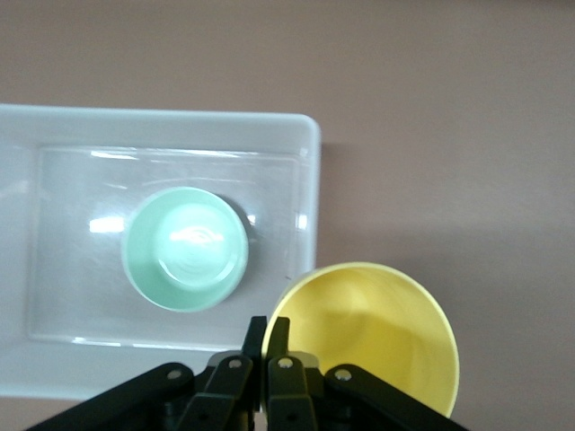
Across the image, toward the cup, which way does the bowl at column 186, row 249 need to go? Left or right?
right
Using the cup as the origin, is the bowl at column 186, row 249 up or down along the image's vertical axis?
up
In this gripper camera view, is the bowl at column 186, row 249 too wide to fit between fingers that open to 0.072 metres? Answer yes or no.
yes
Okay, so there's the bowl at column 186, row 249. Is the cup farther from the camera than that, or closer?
closer
